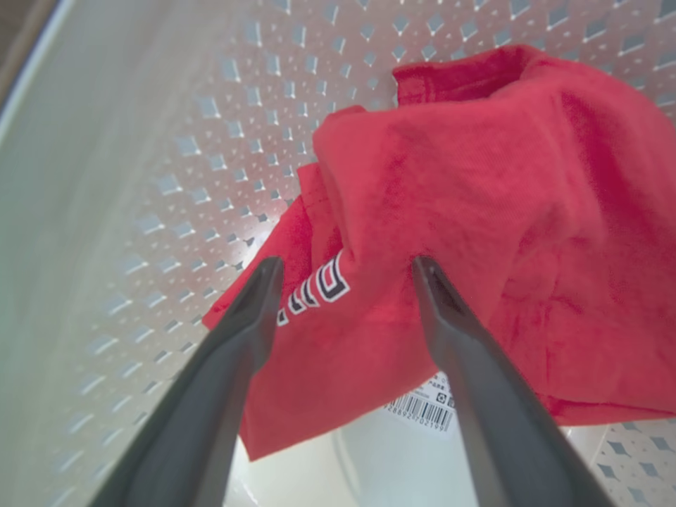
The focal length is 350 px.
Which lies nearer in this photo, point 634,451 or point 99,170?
point 634,451

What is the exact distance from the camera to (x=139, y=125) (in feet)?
0.740

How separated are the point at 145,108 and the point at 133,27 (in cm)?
5.7

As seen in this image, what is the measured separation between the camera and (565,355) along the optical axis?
119mm

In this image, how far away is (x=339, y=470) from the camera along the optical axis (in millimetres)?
193

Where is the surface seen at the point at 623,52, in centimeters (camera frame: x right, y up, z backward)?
(9.2, 6.5, -10.0)

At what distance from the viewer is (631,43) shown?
0.097 metres

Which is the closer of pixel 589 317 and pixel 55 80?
pixel 589 317

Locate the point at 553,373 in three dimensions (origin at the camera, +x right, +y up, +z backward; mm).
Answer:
(79, -44, -121)

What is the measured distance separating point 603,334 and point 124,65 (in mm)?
302

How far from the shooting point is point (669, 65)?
9.5 centimetres

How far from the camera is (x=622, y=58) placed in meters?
0.102

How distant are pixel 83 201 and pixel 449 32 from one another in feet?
0.791

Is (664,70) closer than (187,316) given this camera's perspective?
Yes

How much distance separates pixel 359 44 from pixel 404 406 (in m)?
0.173

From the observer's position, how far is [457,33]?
125mm

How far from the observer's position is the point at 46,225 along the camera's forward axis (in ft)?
0.775

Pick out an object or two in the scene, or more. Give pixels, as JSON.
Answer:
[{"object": "clothing", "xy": [507, 211]}, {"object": "basket", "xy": [120, 177]}]
